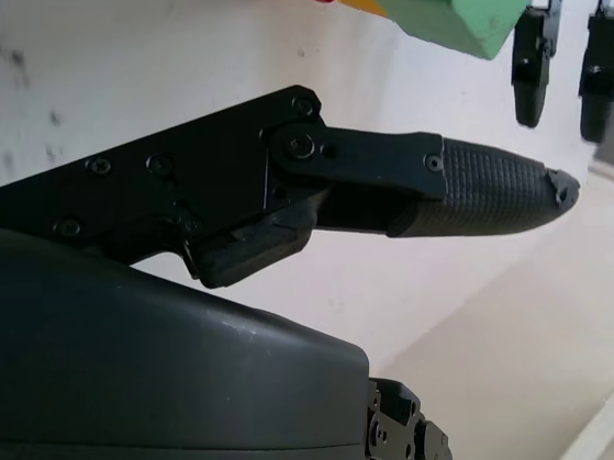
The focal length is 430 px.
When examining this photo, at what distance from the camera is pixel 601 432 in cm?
64.9

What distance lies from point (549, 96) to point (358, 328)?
38.2cm

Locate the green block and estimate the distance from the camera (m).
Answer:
(456,6), 0.148 m

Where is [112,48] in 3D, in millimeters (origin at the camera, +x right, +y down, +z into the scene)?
(-98, -92, 226)

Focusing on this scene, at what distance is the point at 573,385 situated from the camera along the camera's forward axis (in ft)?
2.221

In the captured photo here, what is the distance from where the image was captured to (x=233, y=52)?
0.865ft

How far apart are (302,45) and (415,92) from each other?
133 millimetres

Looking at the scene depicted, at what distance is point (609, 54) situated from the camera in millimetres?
260

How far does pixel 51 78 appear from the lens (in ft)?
0.715

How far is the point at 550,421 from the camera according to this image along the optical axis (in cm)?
64.6

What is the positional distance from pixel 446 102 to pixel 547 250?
1.793 ft

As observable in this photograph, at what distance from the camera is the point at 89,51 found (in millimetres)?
221

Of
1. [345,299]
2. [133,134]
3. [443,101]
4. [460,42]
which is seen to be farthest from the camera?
[345,299]

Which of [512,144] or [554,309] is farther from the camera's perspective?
[554,309]

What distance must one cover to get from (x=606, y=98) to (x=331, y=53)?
18.6cm

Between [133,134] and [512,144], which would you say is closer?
[133,134]

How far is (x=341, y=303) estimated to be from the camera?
491 mm

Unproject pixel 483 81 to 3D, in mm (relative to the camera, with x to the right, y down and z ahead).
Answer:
(180, -151, 431)
